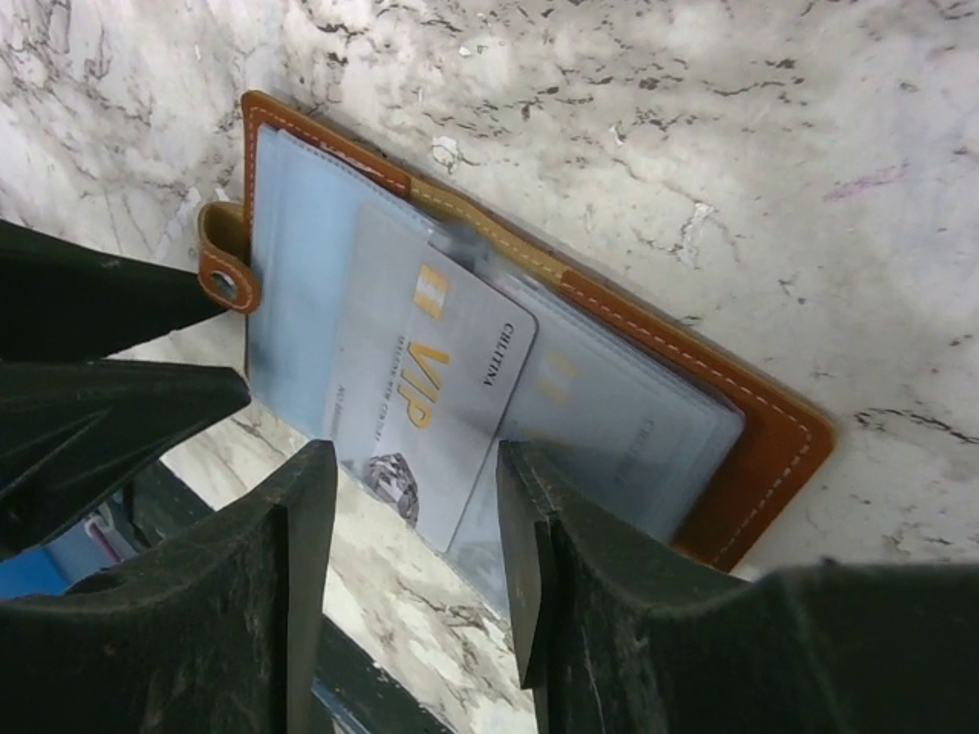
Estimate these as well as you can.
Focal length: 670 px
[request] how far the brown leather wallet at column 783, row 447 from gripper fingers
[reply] 0.074 meters from the fingertips.
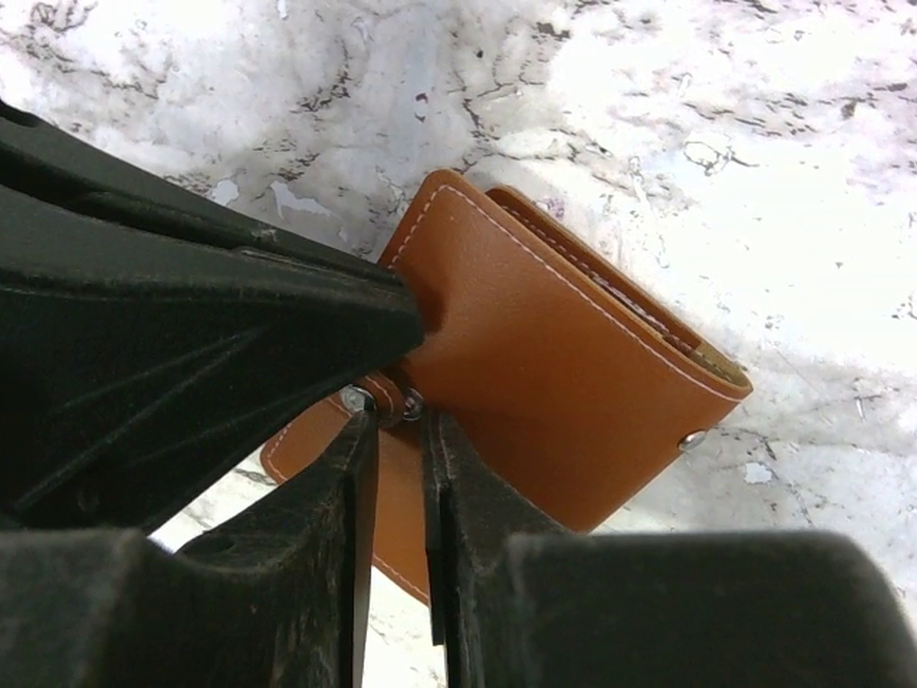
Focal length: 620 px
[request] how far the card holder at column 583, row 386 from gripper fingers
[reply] 0.044 meters from the fingertips.
